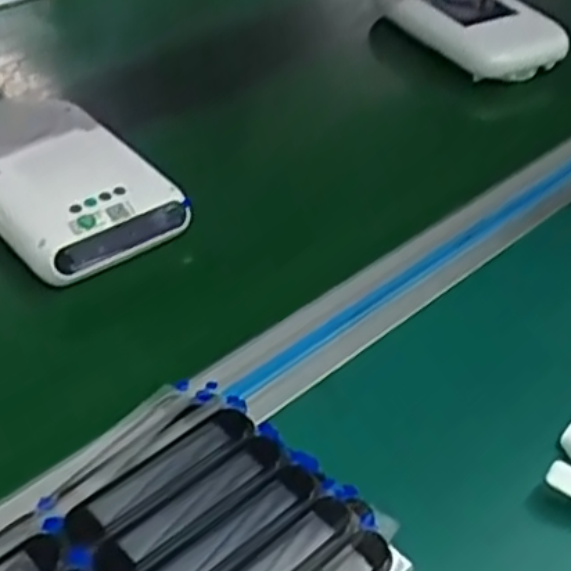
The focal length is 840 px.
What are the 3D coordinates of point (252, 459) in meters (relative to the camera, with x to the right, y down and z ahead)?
(-0.013, 0.067, 0.323)

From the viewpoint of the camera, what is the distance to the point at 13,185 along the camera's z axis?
464 mm

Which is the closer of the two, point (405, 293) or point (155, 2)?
point (405, 293)

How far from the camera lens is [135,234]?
456mm

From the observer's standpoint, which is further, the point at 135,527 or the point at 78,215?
the point at 78,215

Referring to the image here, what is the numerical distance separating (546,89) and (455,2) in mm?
98

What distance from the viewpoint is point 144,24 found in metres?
0.993

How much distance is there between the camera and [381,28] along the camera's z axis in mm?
670

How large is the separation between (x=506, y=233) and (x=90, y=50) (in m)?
0.742

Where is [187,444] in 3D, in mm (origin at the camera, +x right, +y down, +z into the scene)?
(-38, 62, 331)

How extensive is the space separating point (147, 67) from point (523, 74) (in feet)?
1.738

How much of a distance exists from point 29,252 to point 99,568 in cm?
20.1

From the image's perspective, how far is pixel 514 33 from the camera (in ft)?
1.985

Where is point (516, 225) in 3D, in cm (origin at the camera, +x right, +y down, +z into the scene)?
(12.8, -3.3, 46.3)

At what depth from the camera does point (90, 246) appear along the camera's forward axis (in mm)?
447

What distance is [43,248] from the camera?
436mm

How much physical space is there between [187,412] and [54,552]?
3.12 inches

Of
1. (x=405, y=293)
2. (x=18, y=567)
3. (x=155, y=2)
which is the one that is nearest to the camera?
(x=18, y=567)

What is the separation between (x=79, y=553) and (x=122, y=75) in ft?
2.691

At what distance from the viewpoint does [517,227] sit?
465 mm

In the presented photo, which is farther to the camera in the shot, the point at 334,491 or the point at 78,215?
the point at 78,215

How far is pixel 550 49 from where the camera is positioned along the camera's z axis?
59.9 centimetres

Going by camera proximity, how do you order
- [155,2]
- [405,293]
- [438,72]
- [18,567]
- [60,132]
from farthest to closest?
[155,2], [438,72], [60,132], [405,293], [18,567]
